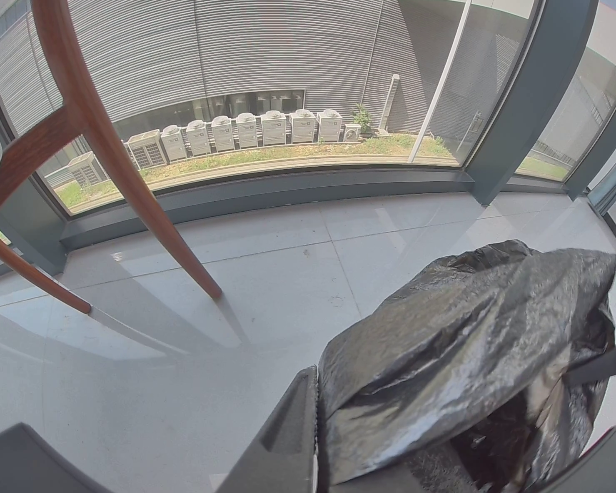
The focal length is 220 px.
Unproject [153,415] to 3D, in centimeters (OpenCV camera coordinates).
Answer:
(-28.4, 30.0, 27.3)

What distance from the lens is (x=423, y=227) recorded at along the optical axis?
59.1 centimetres

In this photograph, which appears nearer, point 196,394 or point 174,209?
point 196,394

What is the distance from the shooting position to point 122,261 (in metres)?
0.45

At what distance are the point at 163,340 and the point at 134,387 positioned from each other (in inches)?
4.46

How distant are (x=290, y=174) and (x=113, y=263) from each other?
53.1 centimetres

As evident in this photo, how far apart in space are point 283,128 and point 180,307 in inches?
18.84

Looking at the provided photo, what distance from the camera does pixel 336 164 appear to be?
2.037 feet

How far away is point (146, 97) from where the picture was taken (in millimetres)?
350

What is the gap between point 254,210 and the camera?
22.48 inches

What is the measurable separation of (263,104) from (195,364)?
56.5 cm

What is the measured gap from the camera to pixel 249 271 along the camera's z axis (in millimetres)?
465

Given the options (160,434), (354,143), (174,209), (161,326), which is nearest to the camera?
(160,434)

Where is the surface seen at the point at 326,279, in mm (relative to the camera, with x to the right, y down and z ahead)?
(40, 73, 468)

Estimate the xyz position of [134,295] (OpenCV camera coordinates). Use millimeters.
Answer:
(-392, 105, 403)

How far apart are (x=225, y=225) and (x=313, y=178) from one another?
0.867 ft

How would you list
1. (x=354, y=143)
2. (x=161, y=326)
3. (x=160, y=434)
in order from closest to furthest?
(x=160, y=434)
(x=161, y=326)
(x=354, y=143)

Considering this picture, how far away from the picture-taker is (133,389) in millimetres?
293

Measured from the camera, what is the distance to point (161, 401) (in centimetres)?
29.1

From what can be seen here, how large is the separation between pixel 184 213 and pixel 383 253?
0.51m

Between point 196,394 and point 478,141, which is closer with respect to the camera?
point 196,394

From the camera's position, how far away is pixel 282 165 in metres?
0.59

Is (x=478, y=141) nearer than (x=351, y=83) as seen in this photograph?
No
